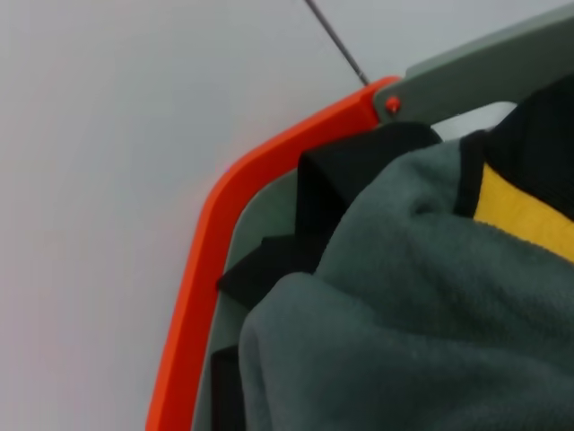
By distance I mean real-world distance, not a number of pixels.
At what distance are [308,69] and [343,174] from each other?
0.377 ft

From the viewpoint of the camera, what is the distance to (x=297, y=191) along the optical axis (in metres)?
0.34

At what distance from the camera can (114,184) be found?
1.004 ft

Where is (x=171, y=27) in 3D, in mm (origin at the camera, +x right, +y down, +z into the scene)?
(-63, -110, 318)

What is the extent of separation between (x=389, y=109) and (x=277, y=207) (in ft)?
0.33

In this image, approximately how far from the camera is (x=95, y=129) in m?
0.30

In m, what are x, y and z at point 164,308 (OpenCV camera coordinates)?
(-0.068, 0.053, 0.319)

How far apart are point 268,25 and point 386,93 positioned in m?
0.10

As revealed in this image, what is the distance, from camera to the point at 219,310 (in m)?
0.32

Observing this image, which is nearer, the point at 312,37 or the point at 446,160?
the point at 446,160

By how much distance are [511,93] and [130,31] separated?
0.680ft

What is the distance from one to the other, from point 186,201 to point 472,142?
0.17m

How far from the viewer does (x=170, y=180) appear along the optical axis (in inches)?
12.74

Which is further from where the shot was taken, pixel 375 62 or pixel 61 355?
pixel 375 62

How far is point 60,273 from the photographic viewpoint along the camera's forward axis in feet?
0.94

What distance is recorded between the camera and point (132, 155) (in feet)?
1.02

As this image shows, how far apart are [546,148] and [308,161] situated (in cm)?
12.0

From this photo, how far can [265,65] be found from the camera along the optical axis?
0.35m

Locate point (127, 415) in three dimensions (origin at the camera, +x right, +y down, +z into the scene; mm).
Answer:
(-84, 109, 303)

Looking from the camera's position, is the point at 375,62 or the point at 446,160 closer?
the point at 446,160

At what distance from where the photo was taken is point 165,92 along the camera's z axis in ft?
1.05
